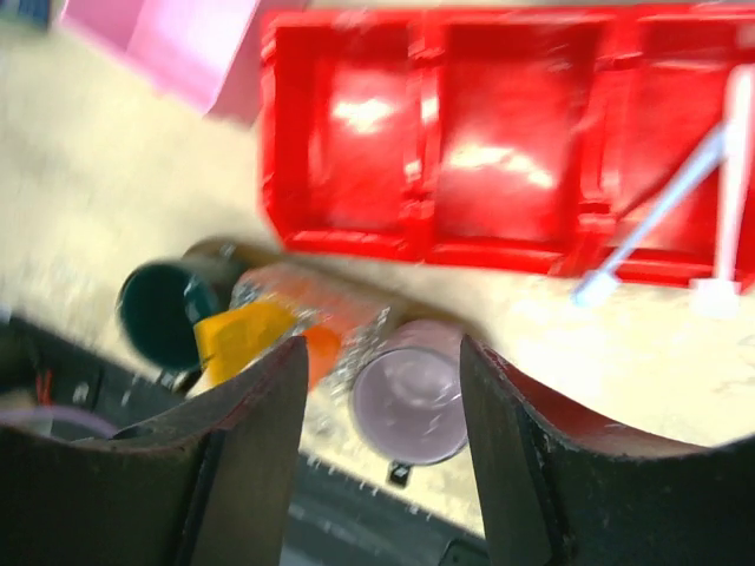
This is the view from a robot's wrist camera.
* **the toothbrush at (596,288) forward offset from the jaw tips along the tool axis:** 0.123 m.
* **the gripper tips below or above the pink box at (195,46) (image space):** Below.
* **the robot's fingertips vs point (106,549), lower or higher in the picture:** Higher.
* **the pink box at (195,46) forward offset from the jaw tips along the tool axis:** 0.355 m.
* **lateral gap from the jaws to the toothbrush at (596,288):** Right: 0.146 m.
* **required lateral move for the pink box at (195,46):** Left.
